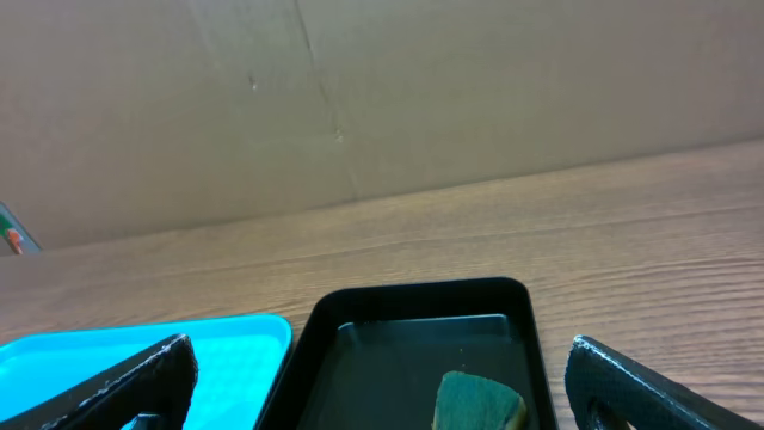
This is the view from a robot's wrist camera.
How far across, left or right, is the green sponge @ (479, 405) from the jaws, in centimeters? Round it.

6 centimeters to the right

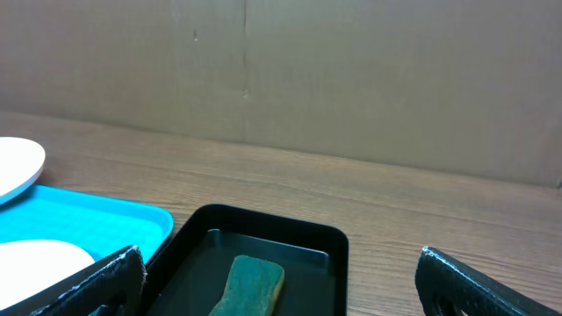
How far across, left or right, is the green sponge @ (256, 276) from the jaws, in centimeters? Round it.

2 centimeters to the left

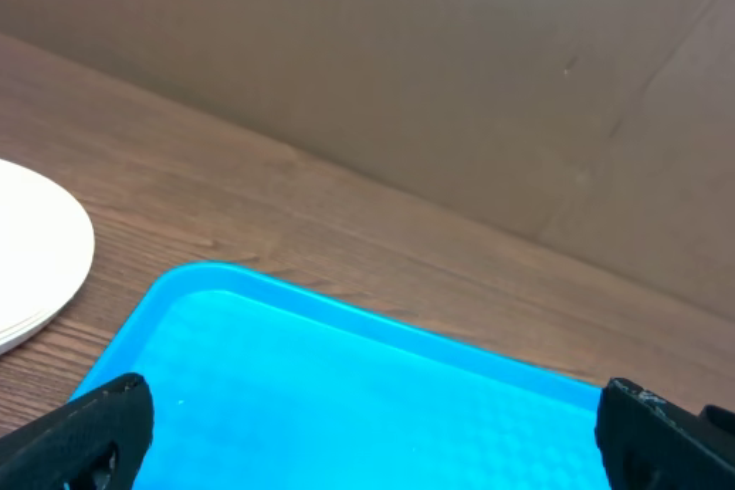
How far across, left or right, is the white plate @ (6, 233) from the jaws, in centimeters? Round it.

23 centimeters to the left

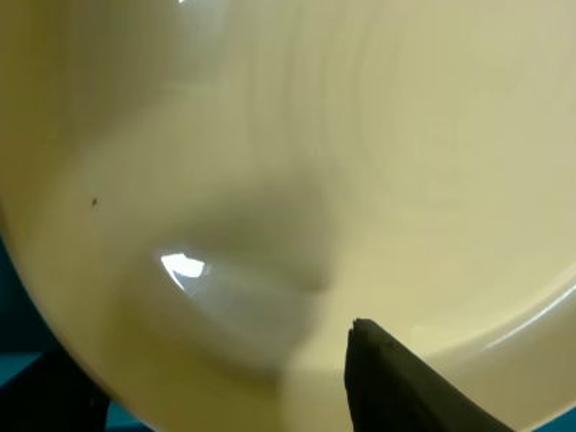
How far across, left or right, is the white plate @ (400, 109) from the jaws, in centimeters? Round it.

4 centimeters to the right

